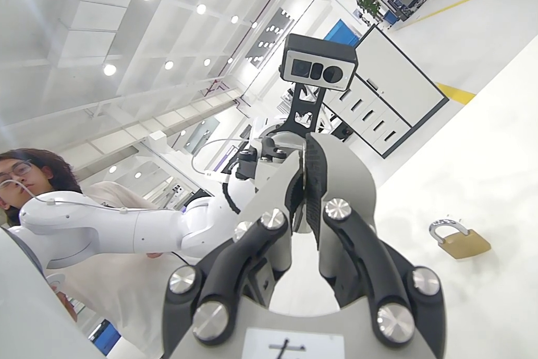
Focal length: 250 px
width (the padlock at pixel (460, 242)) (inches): 2.2
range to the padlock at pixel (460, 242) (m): 0.273
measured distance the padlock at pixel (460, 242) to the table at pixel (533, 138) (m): 0.158
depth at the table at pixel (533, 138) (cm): 29.0
